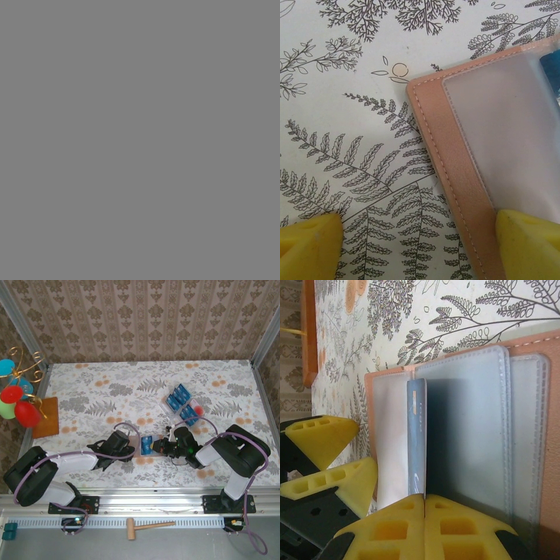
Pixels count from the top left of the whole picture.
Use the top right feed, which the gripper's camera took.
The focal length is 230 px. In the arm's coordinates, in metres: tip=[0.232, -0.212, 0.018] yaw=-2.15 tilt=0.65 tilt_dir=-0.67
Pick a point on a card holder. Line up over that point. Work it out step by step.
Card holder: pixel (459, 152)
Where the gripper would land: (418, 221)
Offset right in the picture ~ 0.018 m
Offset up in the picture ~ 0.030 m
Picture right, in the arm's axes = (cos(yaw), sin(yaw)) = (cos(-2.15), sin(-2.15)) = (-0.547, -0.837)
Picture up, in the arm's axes = (-sin(yaw), cos(yaw)) = (0.837, -0.547)
Move = offset right * picture right + offset up * picture up = 0.018 * (-0.547, -0.837) + 0.030 * (0.837, -0.547) = (0.015, -0.031) m
Goal = tip + move = (0.232, -0.212) + (0.015, -0.031) = (0.247, -0.243) m
Length of the move = sqrt(0.015**2 + (-0.031)**2) = 0.034 m
Lined up to begin with (within 0.02 m)? 0.034 >= 0.02, so no
